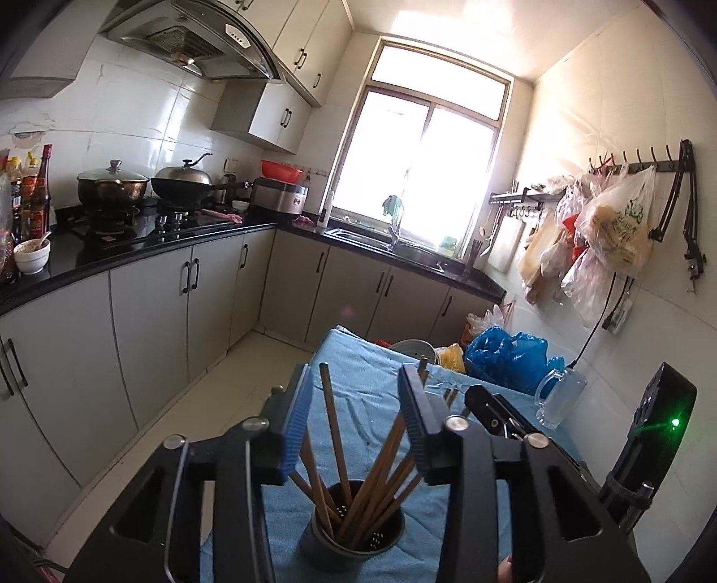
How far does the blue tablecloth near (368, 381) sit from the dark perforated utensil holder near (354, 534)? No need to be exact.
Answer: About 36cm
The blue tablecloth near (368, 381) is less than 70cm from camera, true? Write 1 for yes and 0 for no.
Answer: 1
dist the surface at (286, 431) to the surface at (433, 186)? No need to be exact.
Answer: About 217cm
Compute the norm of the vector from the surface at (509, 275) to the surface at (275, 496). No need to be exact.
Answer: About 165cm
which one closer to camera, the surface at (275, 496) or the dark perforated utensil holder near (354, 534)?
Answer: The dark perforated utensil holder near (354, 534)
I need to know which of the surface at (185, 120) and the surface at (286, 431) is farther from the camera.
Answer: The surface at (185, 120)
